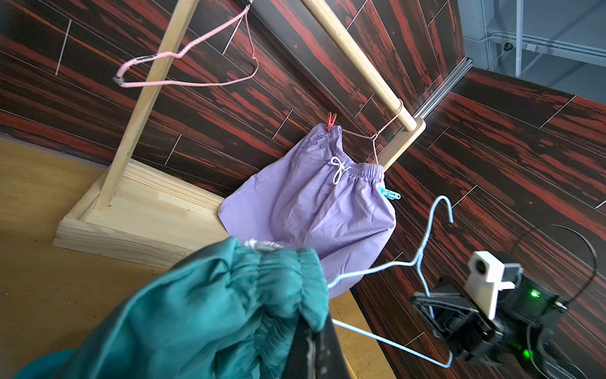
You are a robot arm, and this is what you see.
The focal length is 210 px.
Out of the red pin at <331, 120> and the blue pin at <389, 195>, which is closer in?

blue pin

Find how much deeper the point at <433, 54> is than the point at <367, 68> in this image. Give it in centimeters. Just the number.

31.5

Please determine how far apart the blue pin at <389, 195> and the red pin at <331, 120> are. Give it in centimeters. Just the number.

28.4

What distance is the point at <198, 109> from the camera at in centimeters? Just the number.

54.6

